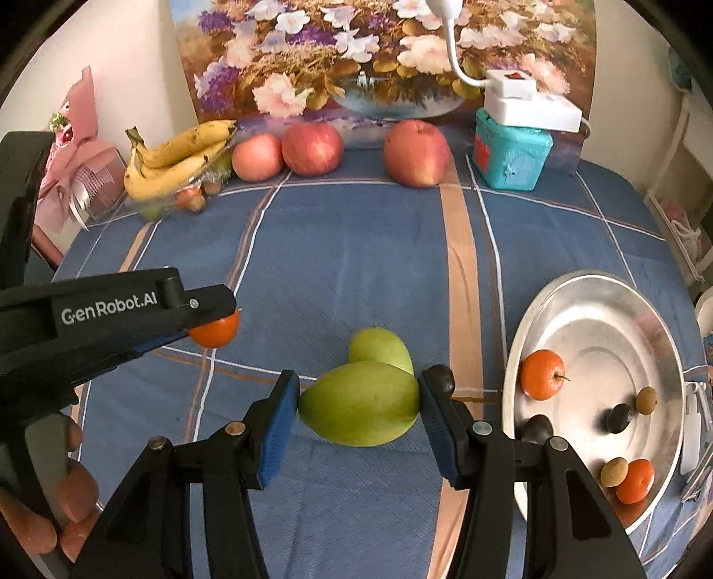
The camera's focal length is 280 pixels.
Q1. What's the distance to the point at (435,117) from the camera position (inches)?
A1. approx. 11.3 in

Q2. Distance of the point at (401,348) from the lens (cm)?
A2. approx. 17.1 cm

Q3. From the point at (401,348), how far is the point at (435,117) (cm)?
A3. approx. 31.0 cm

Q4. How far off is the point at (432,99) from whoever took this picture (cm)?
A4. approx. 26.7 cm

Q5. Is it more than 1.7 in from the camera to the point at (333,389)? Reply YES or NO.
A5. YES

